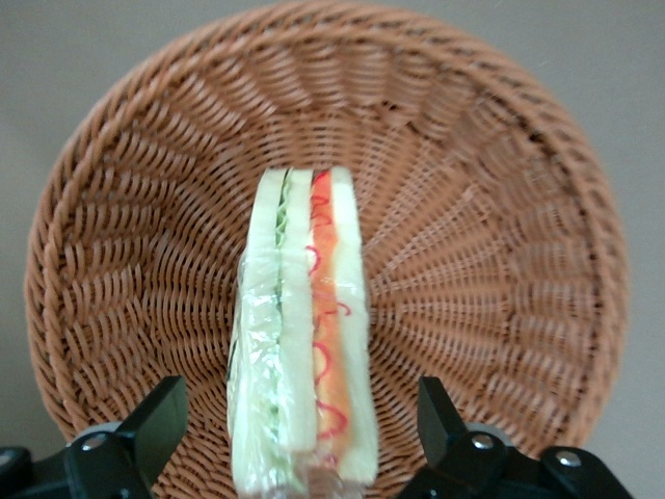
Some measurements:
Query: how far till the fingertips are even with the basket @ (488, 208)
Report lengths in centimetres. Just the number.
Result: 8.2
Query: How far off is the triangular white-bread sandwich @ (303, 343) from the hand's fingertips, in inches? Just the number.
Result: 1.0
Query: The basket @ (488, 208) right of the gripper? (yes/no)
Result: Yes
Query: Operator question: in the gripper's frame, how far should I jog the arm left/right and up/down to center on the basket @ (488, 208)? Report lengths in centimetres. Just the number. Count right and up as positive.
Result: 10.2, 6.7
